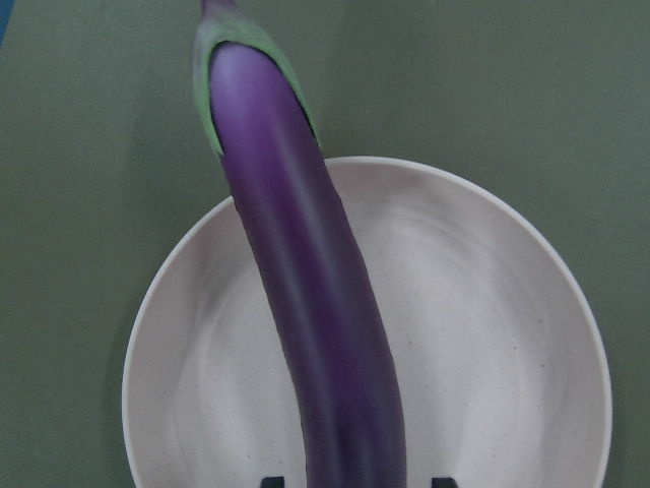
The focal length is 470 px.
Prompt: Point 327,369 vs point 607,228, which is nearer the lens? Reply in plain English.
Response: Of point 327,369 and point 607,228, the one in front from the camera's view is point 327,369.

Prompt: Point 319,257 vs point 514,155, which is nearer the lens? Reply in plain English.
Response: Of point 319,257 and point 514,155, the one in front from the camera's view is point 319,257.

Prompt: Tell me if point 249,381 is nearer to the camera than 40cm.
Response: Yes.

